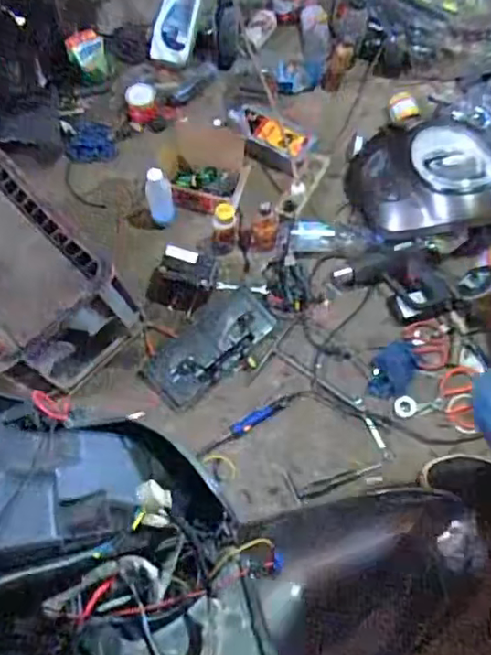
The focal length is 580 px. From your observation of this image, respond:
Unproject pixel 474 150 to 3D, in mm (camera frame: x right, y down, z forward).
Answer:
(519, -404, 1291)

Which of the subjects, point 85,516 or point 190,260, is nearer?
point 85,516

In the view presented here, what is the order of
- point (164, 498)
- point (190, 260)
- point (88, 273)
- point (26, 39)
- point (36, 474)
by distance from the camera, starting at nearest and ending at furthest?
1. point (164, 498)
2. point (36, 474)
3. point (88, 273)
4. point (190, 260)
5. point (26, 39)

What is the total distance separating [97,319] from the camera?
3.515 ft

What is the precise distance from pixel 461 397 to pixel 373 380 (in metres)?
0.179

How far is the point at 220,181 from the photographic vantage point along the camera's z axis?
1.290 m

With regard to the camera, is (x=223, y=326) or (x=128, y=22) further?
(x=128, y=22)

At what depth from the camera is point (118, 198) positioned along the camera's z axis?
1369 mm

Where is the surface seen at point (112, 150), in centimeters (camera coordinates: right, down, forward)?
(-33.4, -44.6, 142.8)

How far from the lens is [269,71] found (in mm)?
1466

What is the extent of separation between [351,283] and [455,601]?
2.108 ft

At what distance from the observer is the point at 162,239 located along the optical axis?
134.4 centimetres

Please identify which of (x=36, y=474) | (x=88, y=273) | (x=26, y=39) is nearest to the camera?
(x=36, y=474)

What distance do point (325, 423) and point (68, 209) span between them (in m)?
0.744

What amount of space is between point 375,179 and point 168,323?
0.561m

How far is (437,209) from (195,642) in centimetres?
102.8

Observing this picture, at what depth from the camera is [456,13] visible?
4.998ft

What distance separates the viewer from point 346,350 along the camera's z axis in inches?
49.82

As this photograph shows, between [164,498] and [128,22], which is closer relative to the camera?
[164,498]

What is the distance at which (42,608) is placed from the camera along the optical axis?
48.3 cm

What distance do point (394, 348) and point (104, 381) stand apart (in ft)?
2.016

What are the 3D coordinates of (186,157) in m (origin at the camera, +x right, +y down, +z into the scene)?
(-0.151, -0.434, 1.450)

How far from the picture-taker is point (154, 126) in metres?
1.437
